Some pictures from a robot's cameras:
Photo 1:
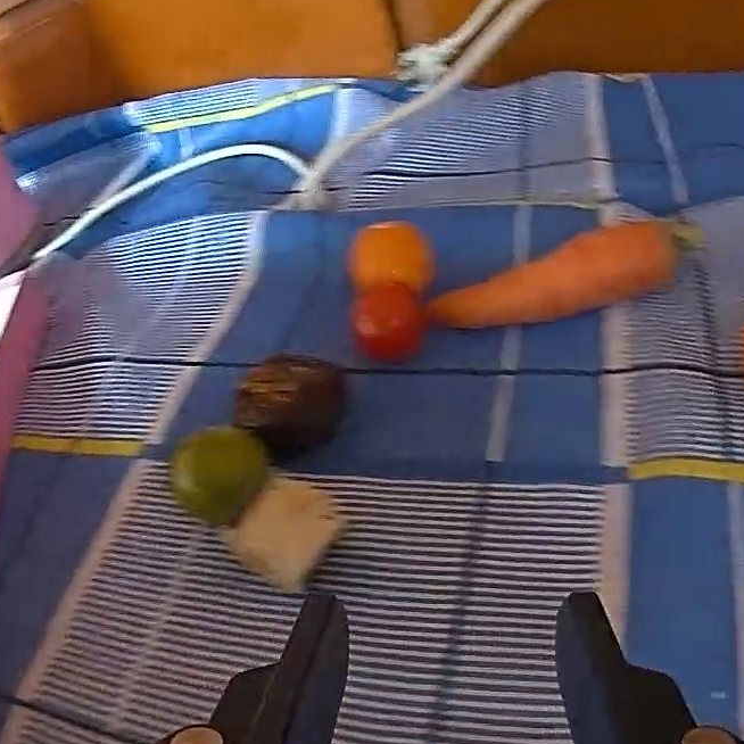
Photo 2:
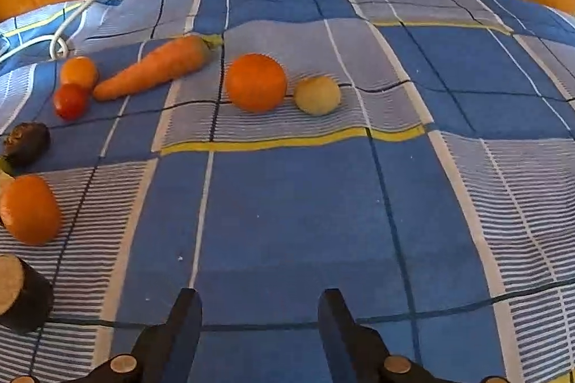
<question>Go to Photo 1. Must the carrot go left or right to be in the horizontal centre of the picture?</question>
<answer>left</answer>
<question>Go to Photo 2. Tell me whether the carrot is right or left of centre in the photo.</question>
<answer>left</answer>
